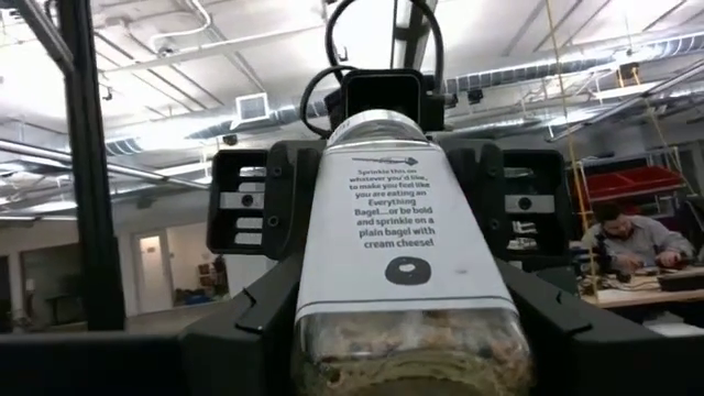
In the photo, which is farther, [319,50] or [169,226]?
[169,226]

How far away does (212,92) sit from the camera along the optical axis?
3980 mm

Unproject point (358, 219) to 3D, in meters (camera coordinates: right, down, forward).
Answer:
(0.001, 0.005, 0.090)

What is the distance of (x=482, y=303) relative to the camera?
0.230ft

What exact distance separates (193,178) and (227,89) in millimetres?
1454

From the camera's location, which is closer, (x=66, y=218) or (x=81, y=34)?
(x=81, y=34)

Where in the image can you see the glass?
(402,270)

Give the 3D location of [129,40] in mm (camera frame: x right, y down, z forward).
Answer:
(-1938, -1387, 3039)

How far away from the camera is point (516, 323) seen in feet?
0.226

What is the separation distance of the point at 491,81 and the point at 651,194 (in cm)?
227.0

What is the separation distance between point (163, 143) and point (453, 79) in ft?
11.282

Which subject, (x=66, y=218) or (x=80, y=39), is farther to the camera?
(x=66, y=218)

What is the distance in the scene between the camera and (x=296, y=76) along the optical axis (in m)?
3.877

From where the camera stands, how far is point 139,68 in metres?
3.217

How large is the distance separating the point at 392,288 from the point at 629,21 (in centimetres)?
496.4

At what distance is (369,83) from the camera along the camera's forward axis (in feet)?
0.691

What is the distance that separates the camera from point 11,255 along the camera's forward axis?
476.4 centimetres

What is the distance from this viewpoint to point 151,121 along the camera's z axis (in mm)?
4032
